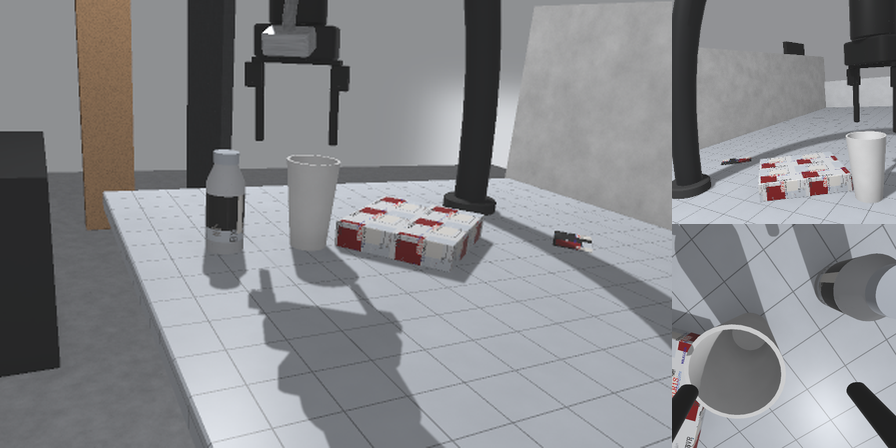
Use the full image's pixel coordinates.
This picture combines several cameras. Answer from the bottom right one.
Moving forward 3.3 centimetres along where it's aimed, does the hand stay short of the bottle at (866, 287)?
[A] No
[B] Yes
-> [A]
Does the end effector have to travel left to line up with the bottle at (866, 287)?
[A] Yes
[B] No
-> [B]
